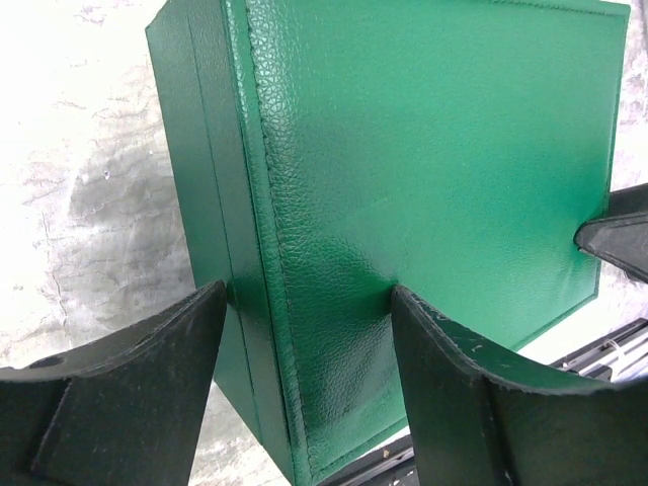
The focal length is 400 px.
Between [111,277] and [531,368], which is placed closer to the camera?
[531,368]

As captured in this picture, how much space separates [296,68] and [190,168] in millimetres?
65

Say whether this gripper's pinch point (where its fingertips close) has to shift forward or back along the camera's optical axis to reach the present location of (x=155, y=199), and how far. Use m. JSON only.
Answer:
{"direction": "forward", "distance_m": 0.027}

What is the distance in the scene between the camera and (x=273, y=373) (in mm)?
123

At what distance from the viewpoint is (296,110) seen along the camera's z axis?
0.361 feet

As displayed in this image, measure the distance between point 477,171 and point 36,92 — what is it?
6.69 inches

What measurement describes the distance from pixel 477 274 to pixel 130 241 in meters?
0.152

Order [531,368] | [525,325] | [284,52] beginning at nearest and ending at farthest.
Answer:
[531,368] < [284,52] < [525,325]

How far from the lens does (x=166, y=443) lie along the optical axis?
9.4cm

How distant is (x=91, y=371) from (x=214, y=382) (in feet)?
0.507

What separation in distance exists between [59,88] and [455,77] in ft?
0.483

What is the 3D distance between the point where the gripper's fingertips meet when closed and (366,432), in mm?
58

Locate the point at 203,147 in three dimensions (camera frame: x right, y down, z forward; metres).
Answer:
(-0.040, -0.033, 0.134)

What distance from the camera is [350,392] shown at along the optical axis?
139 millimetres

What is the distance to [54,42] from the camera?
0.475 feet

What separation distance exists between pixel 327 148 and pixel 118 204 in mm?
102

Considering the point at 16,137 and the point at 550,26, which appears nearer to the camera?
the point at 16,137

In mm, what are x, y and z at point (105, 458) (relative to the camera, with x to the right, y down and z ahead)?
(-39, 38, 71)

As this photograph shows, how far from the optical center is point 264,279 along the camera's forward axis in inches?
4.50

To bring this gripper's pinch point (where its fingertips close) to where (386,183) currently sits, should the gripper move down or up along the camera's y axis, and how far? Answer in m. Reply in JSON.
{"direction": "up", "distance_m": 0.038}

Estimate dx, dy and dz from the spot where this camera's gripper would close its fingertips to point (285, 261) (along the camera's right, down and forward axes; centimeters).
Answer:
(-0.5, -1.3, -3.3)

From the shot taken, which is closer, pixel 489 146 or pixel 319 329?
pixel 319 329

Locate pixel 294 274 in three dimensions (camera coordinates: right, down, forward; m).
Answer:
(-0.008, 0.009, 0.118)

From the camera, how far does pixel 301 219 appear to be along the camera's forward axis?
0.117 m

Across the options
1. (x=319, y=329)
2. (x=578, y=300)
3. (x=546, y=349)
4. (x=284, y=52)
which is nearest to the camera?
(x=284, y=52)

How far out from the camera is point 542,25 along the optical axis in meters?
0.164

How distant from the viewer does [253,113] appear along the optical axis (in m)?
0.104
